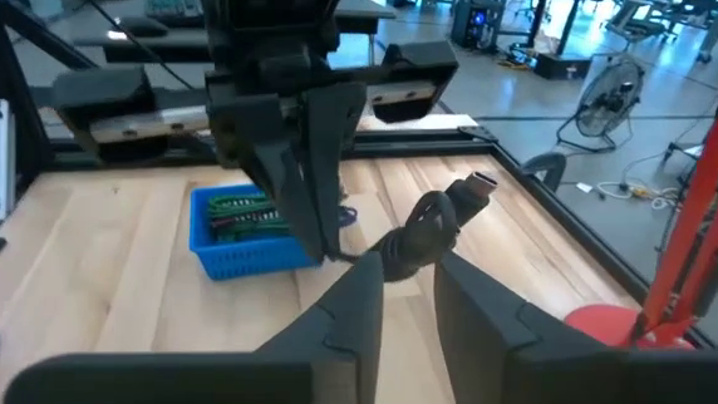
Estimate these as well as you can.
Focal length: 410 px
In this image, which is closer: the surface at column 163, row 161 or the surface at column 433, row 80? surface at column 433, row 80
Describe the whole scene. A black cable with a metal-tipped connector is held up between dark gripper fingers over a light wooden table. A blue plastic basket with green cables in it sits on the table, and something red stands at the right side. Beyond the table is a workshop-like room with a grey floor, a fan and assorted equipment.
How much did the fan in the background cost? I can't tell from the photo.
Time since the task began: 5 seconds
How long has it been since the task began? 5 seconds
How much more depth does the surface at column 58, row 157 have than the blue basket at column 244, row 226, in centimeters? Leave out the unit. 13.2
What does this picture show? Robot grippers are handling a bundled black cable above a wooden tabletop, with a blue basket of cables behind it.
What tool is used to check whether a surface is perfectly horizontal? A spirit level
